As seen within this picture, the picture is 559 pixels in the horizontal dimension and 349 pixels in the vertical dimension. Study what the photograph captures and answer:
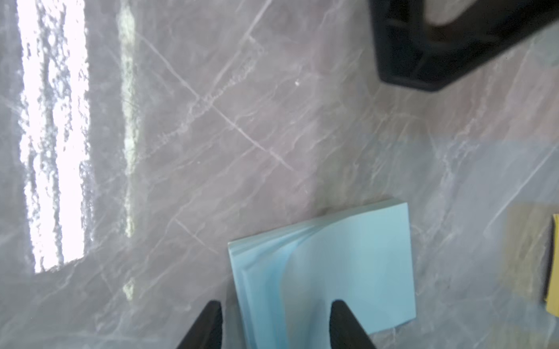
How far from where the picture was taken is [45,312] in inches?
3.75

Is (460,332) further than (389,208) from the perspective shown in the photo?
Yes

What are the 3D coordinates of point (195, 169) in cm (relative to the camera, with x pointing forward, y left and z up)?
(10.0, 3.2, 0.2)

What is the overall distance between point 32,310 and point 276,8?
0.437 feet

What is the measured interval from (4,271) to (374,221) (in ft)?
0.44

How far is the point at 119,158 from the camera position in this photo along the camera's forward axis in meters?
0.09

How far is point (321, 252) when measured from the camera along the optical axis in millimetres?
106

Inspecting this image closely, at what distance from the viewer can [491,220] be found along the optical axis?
14.0cm

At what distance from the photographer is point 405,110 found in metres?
0.12

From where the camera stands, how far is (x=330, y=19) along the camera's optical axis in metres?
0.10

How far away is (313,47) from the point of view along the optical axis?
0.10 meters

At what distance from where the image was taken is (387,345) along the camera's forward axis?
0.14 meters

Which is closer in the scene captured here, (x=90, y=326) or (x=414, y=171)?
(x=90, y=326)

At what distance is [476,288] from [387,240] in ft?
0.23

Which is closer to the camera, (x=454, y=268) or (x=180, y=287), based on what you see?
(x=180, y=287)

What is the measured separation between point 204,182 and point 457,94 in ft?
0.39

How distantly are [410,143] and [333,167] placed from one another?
0.127ft

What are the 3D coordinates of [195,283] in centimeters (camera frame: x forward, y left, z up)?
(10.7, 3.3, -4.0)

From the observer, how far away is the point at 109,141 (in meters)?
0.09

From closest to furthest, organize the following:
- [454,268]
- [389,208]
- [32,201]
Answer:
[32,201] → [389,208] → [454,268]

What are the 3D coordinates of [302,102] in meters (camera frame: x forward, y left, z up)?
(0.107, -0.009, 0.027)

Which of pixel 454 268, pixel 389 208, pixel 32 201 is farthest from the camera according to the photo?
pixel 454 268

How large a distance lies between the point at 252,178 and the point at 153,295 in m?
0.06
